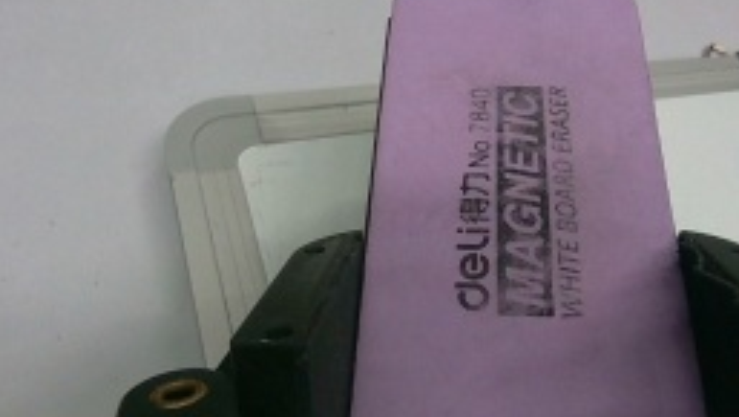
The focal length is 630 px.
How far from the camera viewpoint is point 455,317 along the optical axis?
8.9 cm

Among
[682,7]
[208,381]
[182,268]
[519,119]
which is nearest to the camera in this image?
[208,381]

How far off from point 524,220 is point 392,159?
0.023 metres

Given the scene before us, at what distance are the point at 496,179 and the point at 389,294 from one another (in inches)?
0.95

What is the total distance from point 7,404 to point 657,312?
0.135 meters

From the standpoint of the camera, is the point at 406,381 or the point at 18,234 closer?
the point at 406,381

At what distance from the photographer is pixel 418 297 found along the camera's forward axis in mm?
91

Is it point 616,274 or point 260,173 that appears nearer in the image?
point 616,274

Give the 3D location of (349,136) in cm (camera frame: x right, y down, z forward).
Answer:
(-0.5, -2.1, 18.6)

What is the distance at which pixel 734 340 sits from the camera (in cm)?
7.3

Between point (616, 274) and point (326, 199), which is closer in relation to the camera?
point (616, 274)

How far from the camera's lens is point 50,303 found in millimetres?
158

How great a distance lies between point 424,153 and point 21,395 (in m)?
0.108

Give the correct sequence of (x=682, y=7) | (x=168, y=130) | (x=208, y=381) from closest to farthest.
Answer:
(x=208, y=381) < (x=168, y=130) < (x=682, y=7)

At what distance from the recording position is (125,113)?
19.5cm

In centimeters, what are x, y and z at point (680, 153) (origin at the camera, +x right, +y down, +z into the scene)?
(10.4, -1.9, 19.9)

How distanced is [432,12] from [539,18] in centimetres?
1.9

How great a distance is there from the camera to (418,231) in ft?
0.312

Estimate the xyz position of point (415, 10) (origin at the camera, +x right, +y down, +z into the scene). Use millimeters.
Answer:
(9, -36, 118)

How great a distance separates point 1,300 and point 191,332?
0.143ft

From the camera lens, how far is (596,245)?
0.091 meters

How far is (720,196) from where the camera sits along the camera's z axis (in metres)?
0.190

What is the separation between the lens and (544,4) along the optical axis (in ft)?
0.378
